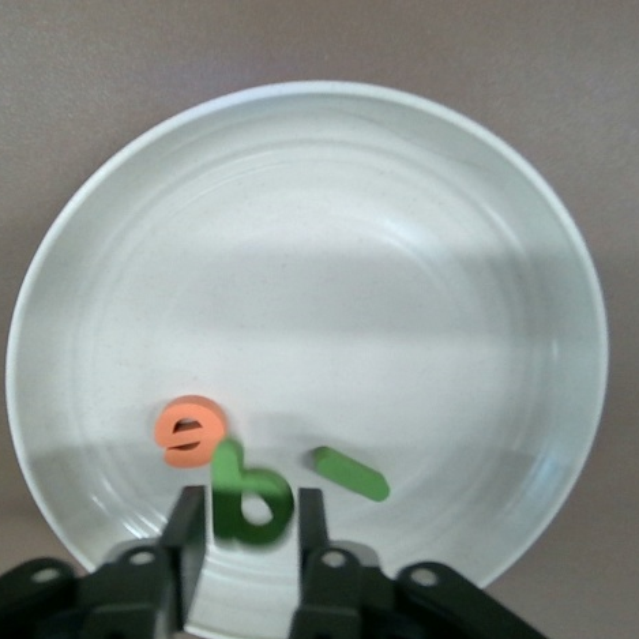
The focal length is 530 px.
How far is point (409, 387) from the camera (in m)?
0.196
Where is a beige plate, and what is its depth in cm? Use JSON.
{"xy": [394, 273], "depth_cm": 18.5}
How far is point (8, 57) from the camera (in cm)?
16.3
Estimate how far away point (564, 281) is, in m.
0.174
